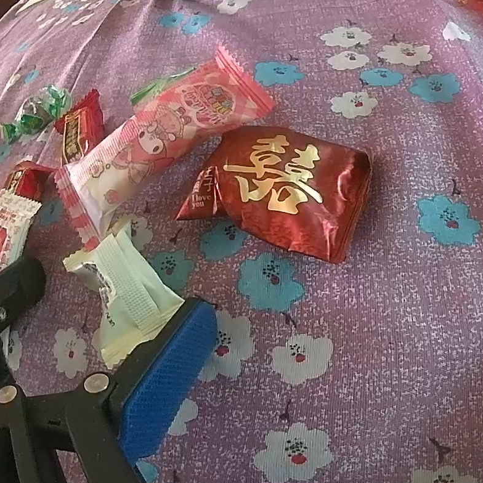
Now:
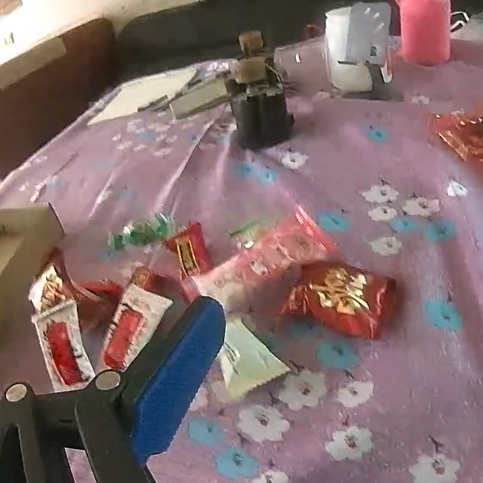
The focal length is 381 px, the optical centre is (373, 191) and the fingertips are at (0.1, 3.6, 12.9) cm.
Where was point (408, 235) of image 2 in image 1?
[386, 90]
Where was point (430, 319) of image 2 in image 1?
[426, 225]
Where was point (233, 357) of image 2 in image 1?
[107, 296]
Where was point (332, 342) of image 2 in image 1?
[264, 263]
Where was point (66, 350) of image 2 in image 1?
out of view
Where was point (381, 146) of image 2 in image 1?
out of view
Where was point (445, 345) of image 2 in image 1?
[452, 274]
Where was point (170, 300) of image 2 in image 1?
[41, 204]
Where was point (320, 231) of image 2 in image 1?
[253, 83]
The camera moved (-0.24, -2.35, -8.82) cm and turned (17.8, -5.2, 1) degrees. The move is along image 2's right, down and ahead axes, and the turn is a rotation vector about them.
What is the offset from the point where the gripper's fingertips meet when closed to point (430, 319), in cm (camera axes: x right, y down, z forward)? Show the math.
In image 1: (426, 225)
Lens distortion: too large to triangulate
Depth by eye: about 20.8 cm
Right of the camera: about 3.3 cm
Down from the camera: about 7.3 cm
From the fingertips = (right, down, depth) - fingertips = (3.3, 7.3, 20.8) - (0.1, 3.6, 12.9) = (3.2, 3.7, 7.9) cm
Would closing now pinch that exact spot? no
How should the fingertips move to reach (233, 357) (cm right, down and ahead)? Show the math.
In image 1: (107, 296)
Lens distortion: too large to triangulate
Depth by eye: about 18.3 cm
Right of the camera: about -7.6 cm
Down from the camera: about 9.0 cm
From the fingertips = (right, down, depth) - fingertips = (-7.6, 9.0, 18.3) - (0.1, 3.6, 12.9) = (-7.7, 5.4, 5.4) cm
Would closing now pinch that exact spot? no
